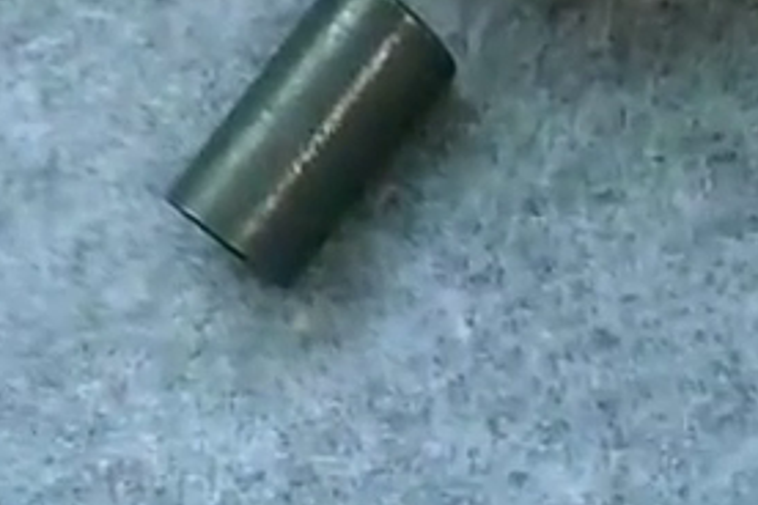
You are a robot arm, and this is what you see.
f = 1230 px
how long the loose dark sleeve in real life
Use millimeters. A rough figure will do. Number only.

33

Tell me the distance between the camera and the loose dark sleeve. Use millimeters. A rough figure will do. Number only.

139

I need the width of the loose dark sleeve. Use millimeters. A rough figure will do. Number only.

17

